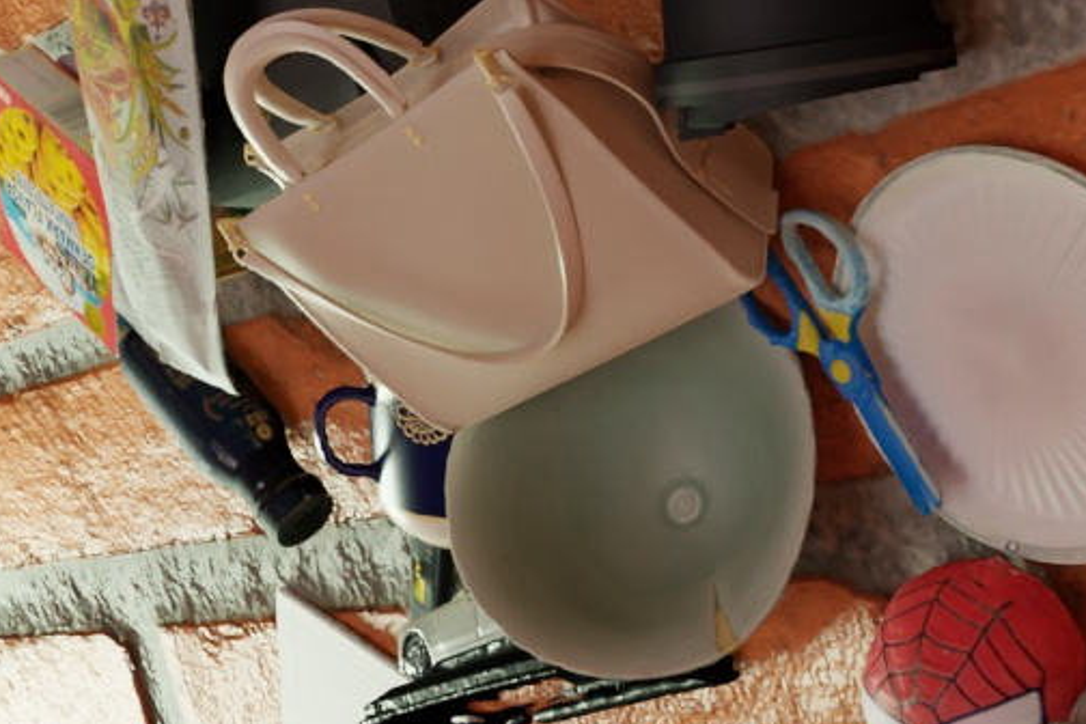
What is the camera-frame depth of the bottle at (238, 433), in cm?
112.2
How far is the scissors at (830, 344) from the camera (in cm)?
76.7
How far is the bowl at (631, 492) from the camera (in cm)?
83.9
